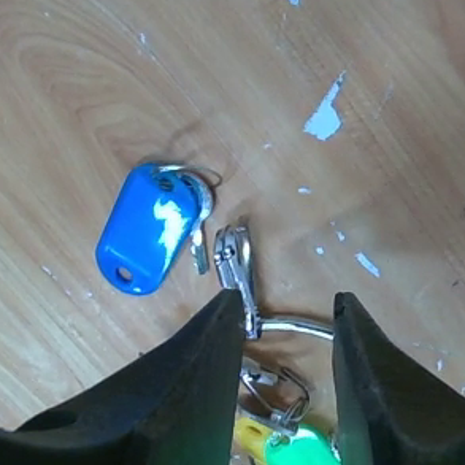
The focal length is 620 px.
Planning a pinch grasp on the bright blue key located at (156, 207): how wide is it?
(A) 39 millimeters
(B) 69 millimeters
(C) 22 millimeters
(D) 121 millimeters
(C)
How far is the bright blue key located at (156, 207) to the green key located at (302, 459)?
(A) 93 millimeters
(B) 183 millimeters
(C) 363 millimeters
(A)
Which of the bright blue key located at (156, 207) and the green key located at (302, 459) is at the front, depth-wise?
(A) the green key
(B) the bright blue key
(B)
